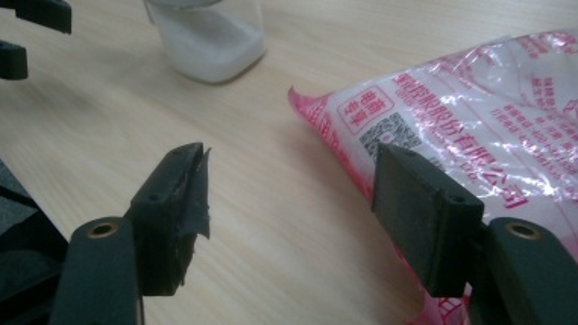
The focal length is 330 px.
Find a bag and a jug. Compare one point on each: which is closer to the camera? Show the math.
Bag: pixel (469, 126), depth: about 13.3 cm
Jug: pixel (204, 18), depth: about 23.4 cm
Compare the depths: 13.3 < 23.4
Closer to the camera: bag
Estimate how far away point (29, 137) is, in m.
0.26
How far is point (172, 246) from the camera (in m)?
0.07
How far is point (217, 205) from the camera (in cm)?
18.8
